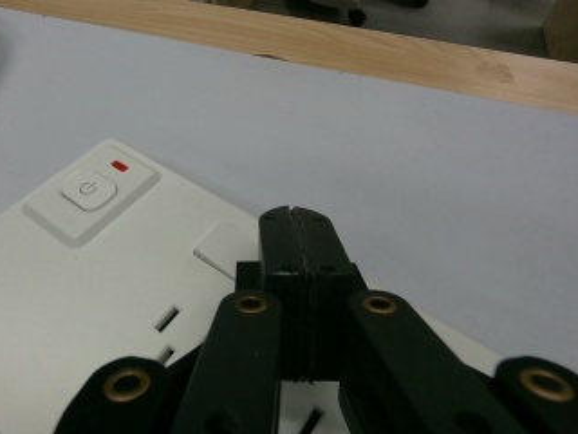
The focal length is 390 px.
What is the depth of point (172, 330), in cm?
10.1
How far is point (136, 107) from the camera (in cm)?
20.0
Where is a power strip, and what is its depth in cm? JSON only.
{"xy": [87, 283], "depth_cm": 11.0}
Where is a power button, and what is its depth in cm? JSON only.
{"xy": [89, 190], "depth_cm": 12.9}
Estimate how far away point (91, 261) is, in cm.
11.4
